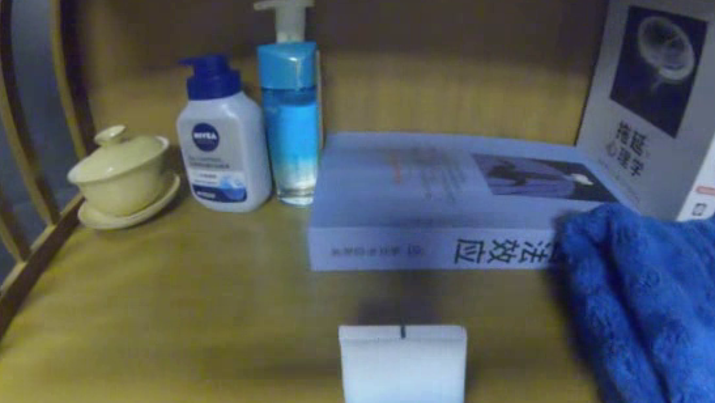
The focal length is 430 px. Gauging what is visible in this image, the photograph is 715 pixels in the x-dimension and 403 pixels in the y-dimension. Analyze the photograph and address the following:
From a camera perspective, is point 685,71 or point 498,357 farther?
point 685,71

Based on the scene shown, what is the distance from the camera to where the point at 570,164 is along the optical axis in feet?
1.128

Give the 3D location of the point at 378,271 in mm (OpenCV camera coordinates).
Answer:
(13, 49, 258)

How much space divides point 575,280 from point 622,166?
0.158 m

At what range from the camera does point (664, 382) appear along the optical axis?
124 millimetres

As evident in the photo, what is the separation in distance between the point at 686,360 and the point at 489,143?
11.19 inches

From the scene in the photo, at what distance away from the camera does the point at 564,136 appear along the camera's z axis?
386 millimetres

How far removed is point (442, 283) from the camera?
9.71 inches

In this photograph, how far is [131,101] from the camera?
0.354 metres

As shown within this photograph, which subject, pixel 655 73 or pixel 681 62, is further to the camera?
pixel 655 73

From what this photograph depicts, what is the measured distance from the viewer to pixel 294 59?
0.883ft

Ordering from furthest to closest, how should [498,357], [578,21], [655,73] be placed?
[578,21]
[655,73]
[498,357]

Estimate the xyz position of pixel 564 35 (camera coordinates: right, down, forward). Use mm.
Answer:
(170, -186, 329)

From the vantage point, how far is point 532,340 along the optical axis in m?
0.203

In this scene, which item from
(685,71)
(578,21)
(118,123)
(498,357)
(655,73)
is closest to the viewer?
(498,357)

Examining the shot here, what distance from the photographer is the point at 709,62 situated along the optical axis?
191 mm

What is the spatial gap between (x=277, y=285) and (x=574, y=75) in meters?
0.330

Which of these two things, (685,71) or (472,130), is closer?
(685,71)

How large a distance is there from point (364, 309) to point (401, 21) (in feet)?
0.874

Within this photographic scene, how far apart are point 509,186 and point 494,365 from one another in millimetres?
155

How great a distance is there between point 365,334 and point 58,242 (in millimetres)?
317

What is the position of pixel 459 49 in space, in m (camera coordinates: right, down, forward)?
(0.079, -0.156, 0.343)

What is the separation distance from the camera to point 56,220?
0.306 m
